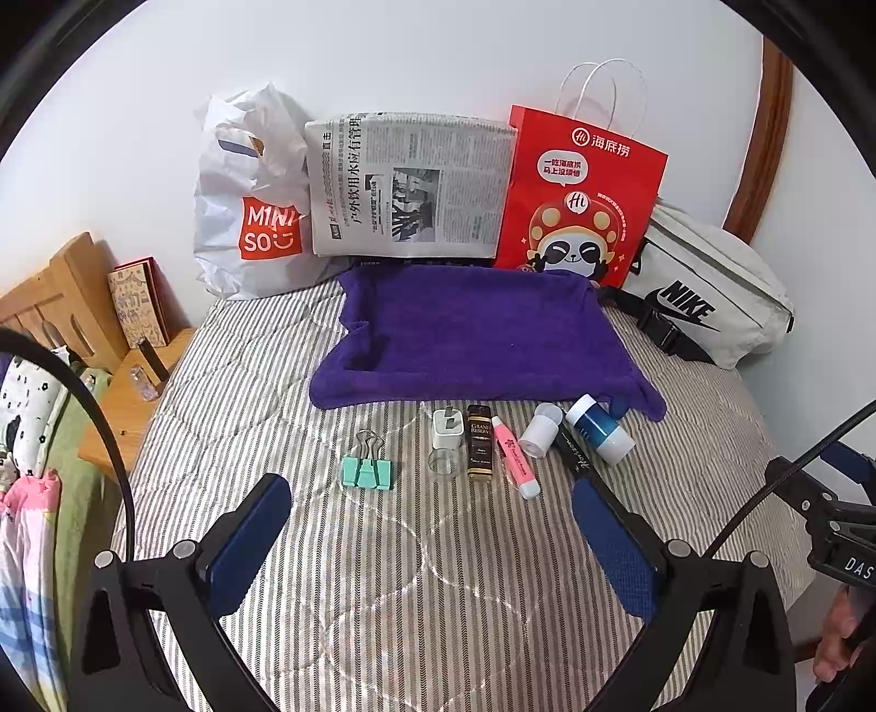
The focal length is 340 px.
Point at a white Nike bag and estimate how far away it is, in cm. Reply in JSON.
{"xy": [707, 285], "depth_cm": 37.7}
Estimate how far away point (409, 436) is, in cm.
31.5
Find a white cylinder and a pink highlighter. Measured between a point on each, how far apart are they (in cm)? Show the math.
White cylinder: pixel (540, 430), depth ≈ 29.4 cm
Pink highlighter: pixel (515, 458), depth ≈ 29.3 cm
Offset in the image plane ≈ 3.4 cm
Depth offset = 29.4 - 29.3 = 0.1 cm
Distance = sqrt(offset in the image plane^2 + depth offset^2) = sqrt(3.4^2 + 0.1^2) = 3.4 cm
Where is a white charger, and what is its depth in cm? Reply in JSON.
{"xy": [448, 430], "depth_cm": 29.2}
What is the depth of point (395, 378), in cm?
31.4
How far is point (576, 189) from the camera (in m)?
0.38
